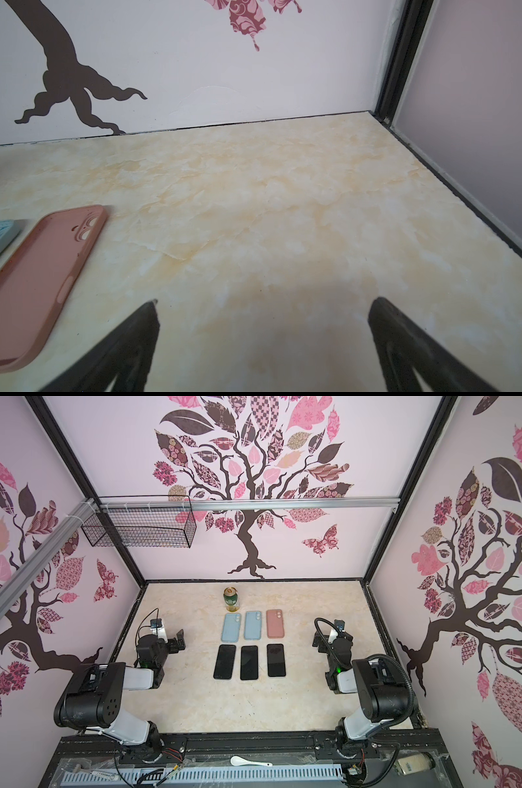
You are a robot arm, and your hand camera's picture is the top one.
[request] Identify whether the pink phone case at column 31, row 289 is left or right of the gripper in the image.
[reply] Left
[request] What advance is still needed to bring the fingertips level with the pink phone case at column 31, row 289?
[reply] Roughly 3.3 inches
